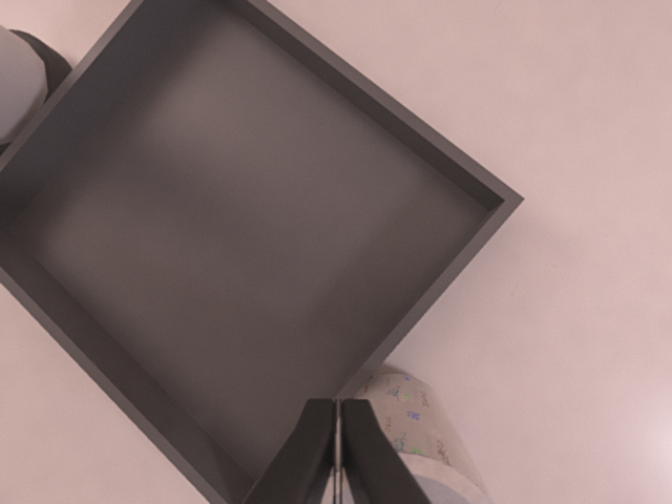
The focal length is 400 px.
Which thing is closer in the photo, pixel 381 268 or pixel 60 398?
pixel 381 268

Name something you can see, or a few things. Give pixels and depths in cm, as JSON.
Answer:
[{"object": "can", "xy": [419, 441], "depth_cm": 13.5}, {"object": "tray", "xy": [232, 227], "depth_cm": 25.8}]

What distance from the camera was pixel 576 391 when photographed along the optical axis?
0.747ft

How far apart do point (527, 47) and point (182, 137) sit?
225 mm

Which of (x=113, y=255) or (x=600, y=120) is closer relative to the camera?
(x=600, y=120)

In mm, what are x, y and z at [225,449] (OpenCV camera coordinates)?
(-68, 121, 247)

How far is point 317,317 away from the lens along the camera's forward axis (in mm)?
246

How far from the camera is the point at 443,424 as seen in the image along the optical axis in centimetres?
16.6

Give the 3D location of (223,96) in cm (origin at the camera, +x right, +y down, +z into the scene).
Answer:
(-7.4, -10.3, 26.6)

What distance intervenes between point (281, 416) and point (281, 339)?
0.046 metres

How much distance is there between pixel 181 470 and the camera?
0.710 ft

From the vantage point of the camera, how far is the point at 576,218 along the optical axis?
0.772 feet

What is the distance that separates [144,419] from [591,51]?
33.4 cm

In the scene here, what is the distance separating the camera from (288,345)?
0.247 meters

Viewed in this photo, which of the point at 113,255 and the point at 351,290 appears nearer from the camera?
the point at 351,290

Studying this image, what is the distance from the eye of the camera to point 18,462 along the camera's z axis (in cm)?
26.6

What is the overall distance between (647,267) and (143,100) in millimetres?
329

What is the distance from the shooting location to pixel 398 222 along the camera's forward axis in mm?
245
